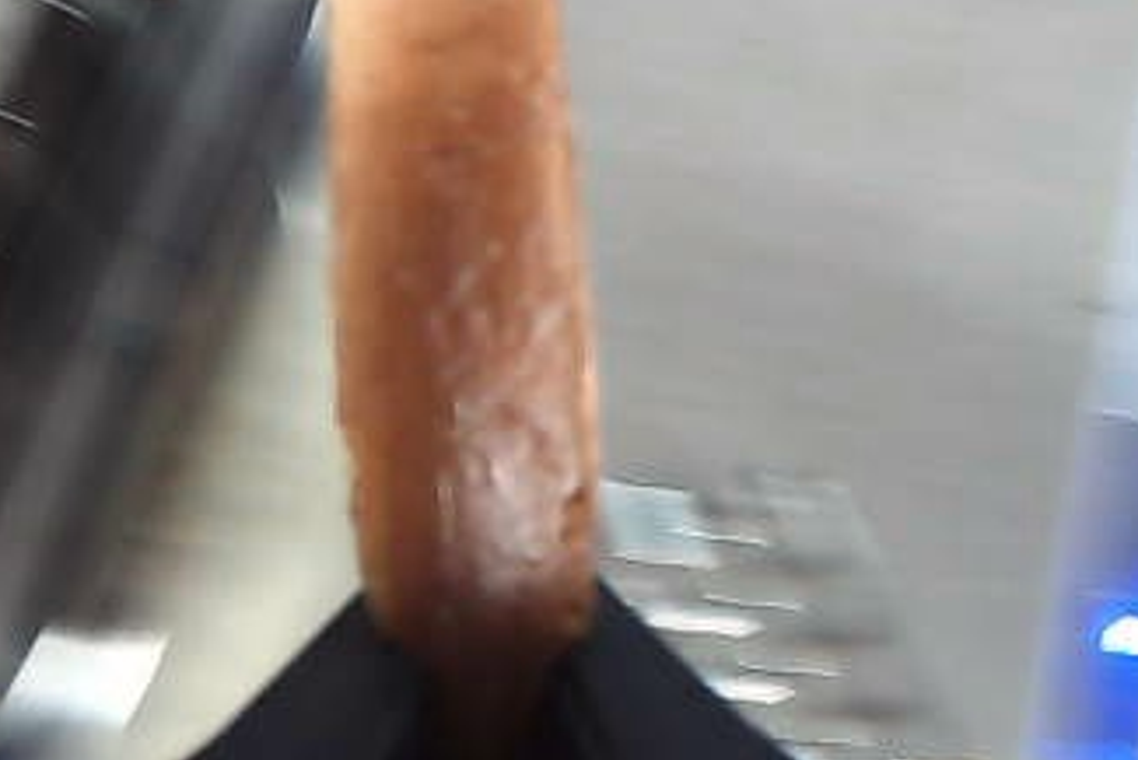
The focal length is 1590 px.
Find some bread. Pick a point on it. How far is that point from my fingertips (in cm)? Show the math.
Where the fingertips would meet: at (497, 646), depth ≈ 12.3 cm
Bread: at (463, 295), depth ≈ 10.0 cm
Ahead = object depth - fingertip depth = 10.0 - 12.3 = -2.3 cm
Right of the fingertips ≈ -0.2 cm
Down from the fingertips ≈ -2.8 cm
Straight-line distance = √(ahead² + right² + down²) = √((-2.3)² + (-0.2)² + (-2.8)²) = 3.6 cm
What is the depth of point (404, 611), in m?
0.104
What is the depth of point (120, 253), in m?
0.291
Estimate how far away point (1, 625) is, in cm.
27.1
